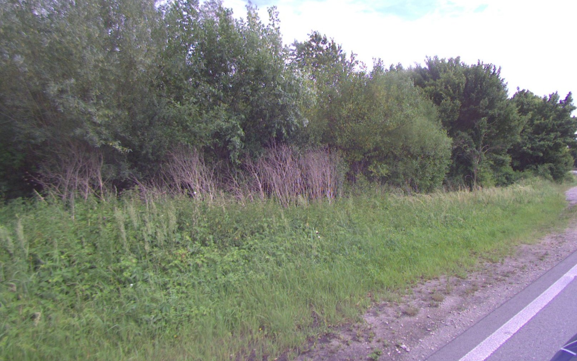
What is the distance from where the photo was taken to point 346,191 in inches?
459

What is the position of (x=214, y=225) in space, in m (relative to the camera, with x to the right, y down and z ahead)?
(-1.23, 0.71, 5.88)

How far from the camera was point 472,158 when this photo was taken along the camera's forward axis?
75.7 feet

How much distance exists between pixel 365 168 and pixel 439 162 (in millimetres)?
3850

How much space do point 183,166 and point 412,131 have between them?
10.2 meters

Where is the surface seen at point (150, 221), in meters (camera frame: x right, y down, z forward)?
(-1.76, 0.50, 4.51)

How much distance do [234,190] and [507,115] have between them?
2146 centimetres

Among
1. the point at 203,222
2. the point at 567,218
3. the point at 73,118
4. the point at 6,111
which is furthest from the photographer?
the point at 567,218

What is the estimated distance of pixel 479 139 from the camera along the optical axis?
23.6 metres

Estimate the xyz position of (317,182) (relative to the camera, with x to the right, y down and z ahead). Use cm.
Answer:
(82, 6, 994)

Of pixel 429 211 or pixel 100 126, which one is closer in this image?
pixel 100 126

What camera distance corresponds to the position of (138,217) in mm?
5105

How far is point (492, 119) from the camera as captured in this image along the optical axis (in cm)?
2334

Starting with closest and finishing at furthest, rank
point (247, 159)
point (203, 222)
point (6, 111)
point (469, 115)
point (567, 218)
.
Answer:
point (203, 222) → point (6, 111) → point (247, 159) → point (567, 218) → point (469, 115)

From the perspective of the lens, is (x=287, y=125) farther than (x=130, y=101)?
Yes

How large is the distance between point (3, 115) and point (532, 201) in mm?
17773

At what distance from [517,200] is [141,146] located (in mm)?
13795

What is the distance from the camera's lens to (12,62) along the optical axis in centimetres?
630

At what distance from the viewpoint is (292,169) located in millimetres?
9683

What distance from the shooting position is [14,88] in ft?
24.7

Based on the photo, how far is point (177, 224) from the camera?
511 centimetres

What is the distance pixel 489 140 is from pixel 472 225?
691 inches

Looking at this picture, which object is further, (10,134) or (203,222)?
(10,134)
